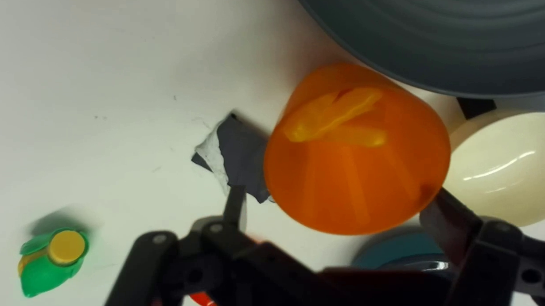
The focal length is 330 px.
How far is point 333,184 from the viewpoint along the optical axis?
5.98 inches

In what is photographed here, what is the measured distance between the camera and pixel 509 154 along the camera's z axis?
205mm

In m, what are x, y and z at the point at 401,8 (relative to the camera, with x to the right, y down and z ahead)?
(0.067, -0.075, 0.170)

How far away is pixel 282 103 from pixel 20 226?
0.857 feet

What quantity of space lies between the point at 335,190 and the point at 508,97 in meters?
0.099

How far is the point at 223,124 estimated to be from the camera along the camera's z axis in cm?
21.4

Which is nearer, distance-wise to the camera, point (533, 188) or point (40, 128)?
point (533, 188)

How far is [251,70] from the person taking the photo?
0.197 meters

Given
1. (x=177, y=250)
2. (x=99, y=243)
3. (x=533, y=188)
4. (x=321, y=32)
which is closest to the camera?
(x=177, y=250)

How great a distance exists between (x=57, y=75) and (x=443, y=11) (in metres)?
0.230

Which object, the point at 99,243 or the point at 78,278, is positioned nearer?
the point at 99,243

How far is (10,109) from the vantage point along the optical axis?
8.75 inches

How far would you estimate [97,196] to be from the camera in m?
0.260

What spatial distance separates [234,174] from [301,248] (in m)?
0.097

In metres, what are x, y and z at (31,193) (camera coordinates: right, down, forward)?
(-0.197, 0.033, 0.263)

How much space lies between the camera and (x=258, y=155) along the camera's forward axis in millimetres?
224

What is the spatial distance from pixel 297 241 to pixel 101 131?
0.175 m

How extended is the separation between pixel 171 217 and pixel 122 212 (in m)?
0.041

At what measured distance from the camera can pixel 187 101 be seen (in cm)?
21.0

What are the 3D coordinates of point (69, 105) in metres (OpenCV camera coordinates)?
(-0.136, -0.032, 0.217)

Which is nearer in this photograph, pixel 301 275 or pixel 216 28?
pixel 301 275

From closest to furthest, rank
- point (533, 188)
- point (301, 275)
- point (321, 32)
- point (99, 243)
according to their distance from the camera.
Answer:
1. point (301, 275)
2. point (321, 32)
3. point (533, 188)
4. point (99, 243)

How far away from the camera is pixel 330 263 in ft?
0.947
